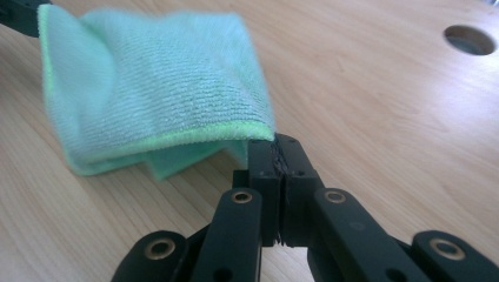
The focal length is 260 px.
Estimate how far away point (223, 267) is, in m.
0.049
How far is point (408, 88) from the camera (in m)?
0.231
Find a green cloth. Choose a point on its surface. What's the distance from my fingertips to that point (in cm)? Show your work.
Where the fingertips would meet: pixel (269, 155), depth ≈ 11.2 cm
Green cloth: pixel (154, 87), depth ≈ 12.5 cm
Ahead = object depth - fingertip depth = 12.5 - 11.2 = 1.3 cm
Right of the fingertips ≈ -5.5 cm
Down from the fingertips ≈ -3.3 cm
Straight-line distance = √(ahead² + right² + down²) = √(1.3² + (-5.5)² + (-3.3)²) = 6.5 cm
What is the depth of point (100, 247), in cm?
16.0
